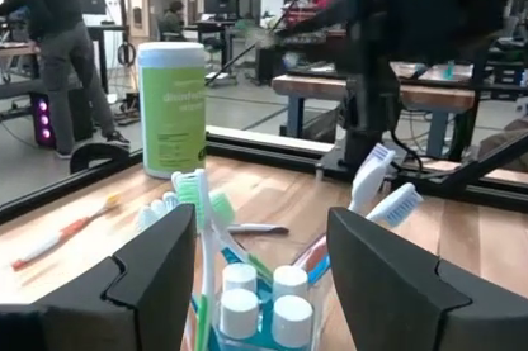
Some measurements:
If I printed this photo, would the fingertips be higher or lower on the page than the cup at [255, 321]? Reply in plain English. In the photo, the fingertips appear higher than the cup at [255, 321].
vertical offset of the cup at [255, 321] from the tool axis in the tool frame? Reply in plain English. The up/down move of the end effector in its own frame that lines it up with the cup at [255, 321] is 121 mm down.
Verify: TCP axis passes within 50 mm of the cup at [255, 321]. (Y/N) N
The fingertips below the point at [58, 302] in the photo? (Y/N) N.
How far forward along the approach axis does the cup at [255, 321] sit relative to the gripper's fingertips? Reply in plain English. Only counting the approach direction, the cup at [255, 321] is forward of the fingertip plane by 103 mm.
